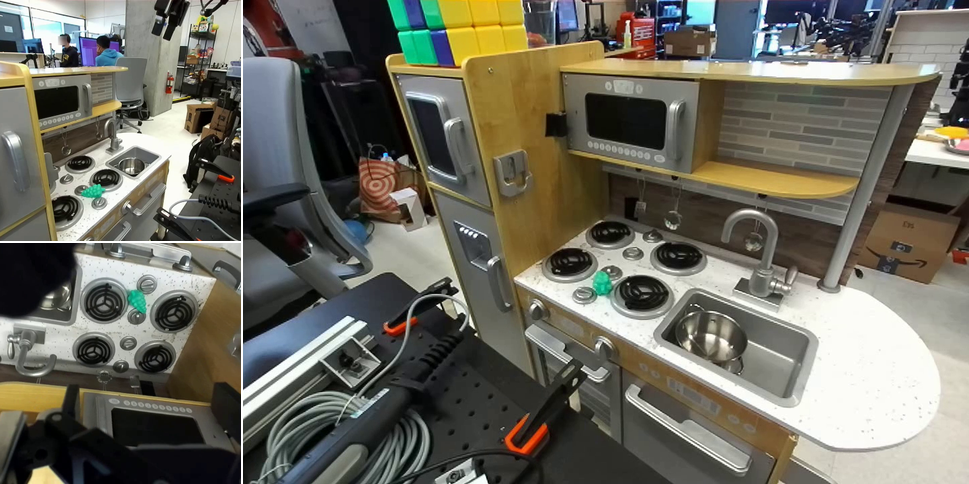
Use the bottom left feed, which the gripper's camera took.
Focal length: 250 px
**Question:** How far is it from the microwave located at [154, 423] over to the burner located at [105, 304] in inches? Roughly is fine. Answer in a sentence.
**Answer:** As the crow flies, the microwave located at [154, 423] to the burner located at [105, 304] is 14 in.

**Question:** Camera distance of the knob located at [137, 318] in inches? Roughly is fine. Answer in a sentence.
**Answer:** Along the camera's viewing axis, the knob located at [137, 318] is 28 in out.

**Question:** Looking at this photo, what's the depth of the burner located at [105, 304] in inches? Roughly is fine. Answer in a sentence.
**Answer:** The distance from the camera to the burner located at [105, 304] comes out to 27 in.

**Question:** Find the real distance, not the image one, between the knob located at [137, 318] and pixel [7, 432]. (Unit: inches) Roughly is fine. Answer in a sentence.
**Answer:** distance from the knob located at [137, 318] to pixel [7, 432] is roughly 25 in

